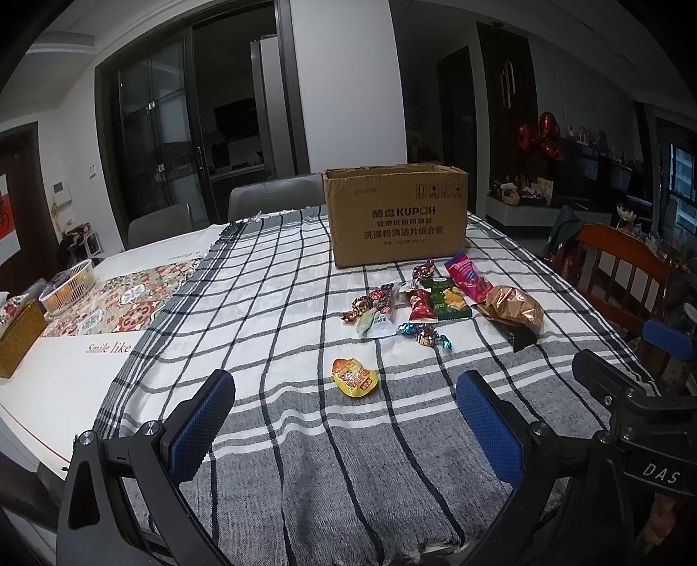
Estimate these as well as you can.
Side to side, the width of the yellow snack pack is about 3 centimeters.
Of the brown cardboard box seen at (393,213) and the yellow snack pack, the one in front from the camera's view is the yellow snack pack.
